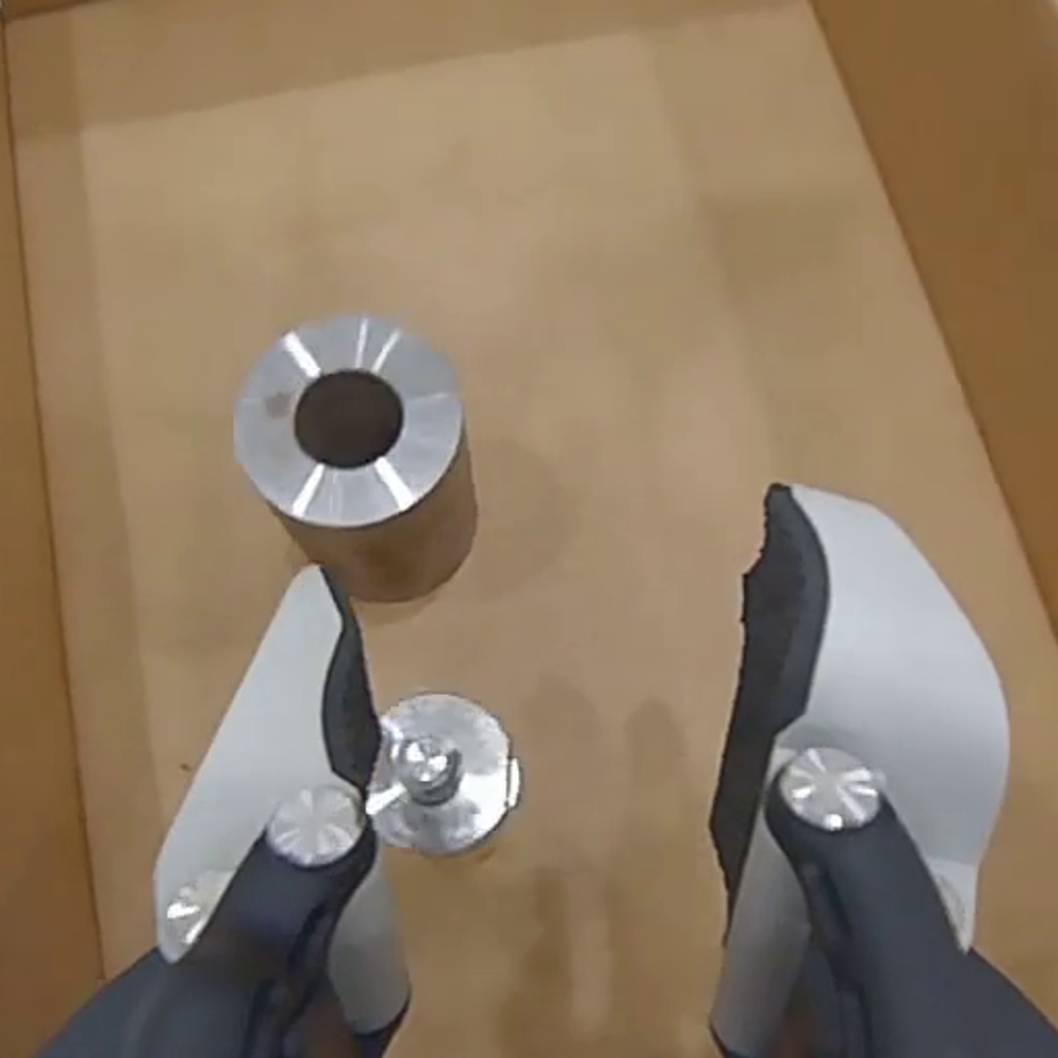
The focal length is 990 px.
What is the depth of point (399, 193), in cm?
23.2
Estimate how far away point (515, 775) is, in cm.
19.3
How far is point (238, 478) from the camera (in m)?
0.21
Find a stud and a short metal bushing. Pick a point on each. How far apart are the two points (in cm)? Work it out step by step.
Stud: pixel (439, 769), depth ≈ 18.0 cm
Short metal bushing: pixel (354, 455), depth ≈ 17.4 cm
Offset in the image plane ≈ 5.8 cm
Depth offset = 18.0 - 17.4 = 0.6 cm
Total distance = √(offset in the image plane² + depth offset²) = √(5.8² + 0.6²) = 5.8 cm
